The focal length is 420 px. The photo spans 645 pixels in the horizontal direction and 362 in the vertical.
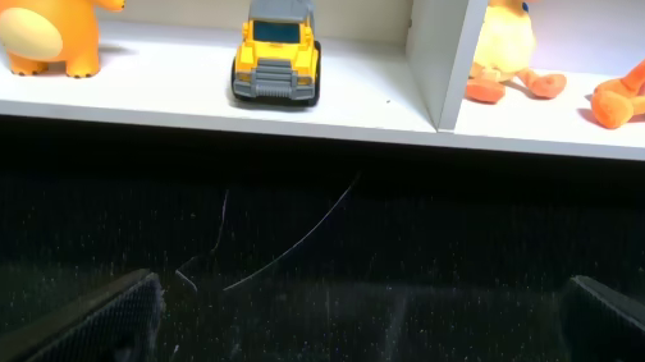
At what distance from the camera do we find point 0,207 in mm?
337

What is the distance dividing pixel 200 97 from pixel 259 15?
0.079 m

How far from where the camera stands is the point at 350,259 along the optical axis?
1.052 feet

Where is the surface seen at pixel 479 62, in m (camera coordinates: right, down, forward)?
(0.130, -0.099, 0.337)

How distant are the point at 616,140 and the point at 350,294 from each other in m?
0.239

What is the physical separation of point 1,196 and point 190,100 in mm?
186

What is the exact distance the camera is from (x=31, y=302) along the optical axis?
0.269 metres

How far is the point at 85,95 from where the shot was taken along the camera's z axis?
1.002ft

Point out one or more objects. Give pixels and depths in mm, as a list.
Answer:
- yellow truck (277, 47): 286 mm
- black mat (344, 262): 316 mm
- yellow plush duck (512, 21): 331 mm

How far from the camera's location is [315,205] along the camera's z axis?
370 mm

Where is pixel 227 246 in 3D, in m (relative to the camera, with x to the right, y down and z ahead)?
(-0.073, 0.050, 0.322)

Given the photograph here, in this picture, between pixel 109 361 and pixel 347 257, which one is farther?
pixel 347 257

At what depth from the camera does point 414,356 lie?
0.256 meters

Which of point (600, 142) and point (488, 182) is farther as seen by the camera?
point (488, 182)

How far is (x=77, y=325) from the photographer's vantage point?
7.6 cm

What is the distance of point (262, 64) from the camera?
0.282 meters

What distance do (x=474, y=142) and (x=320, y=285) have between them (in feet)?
0.513
